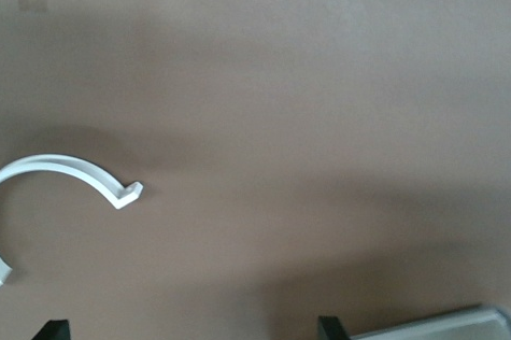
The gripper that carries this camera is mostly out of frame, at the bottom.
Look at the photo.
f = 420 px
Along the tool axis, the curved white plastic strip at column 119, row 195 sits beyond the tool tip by 24 cm.
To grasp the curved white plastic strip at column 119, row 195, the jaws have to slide left.
